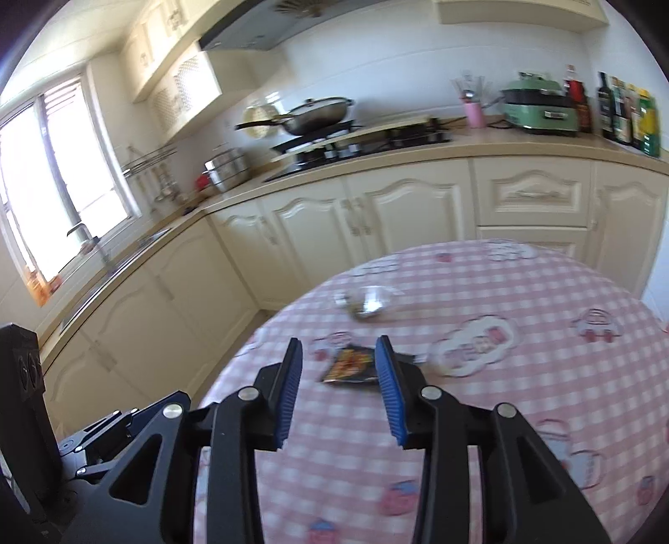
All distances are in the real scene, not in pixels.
Straight-line distance, the spot at pixel (x=168, y=185) to the spot at pixel (x=192, y=231): 70.4 cm.
Along the camera's viewing axis, the spot at pixel (x=408, y=370) is 9.3 cm out.
Of the spot at pixel (x=189, y=111) and the spot at pixel (x=343, y=474), the more distant from the viewpoint is the spot at pixel (x=189, y=111).
Checking the spot at pixel (x=288, y=323) against the spot at pixel (x=330, y=401), the one with less depth is the spot at pixel (x=330, y=401).
In this image, the depth of the spot at pixel (x=168, y=185) is roughly 144.3 cm.
The camera sees the spot at pixel (x=192, y=231) at a depth of 112.7 cm.
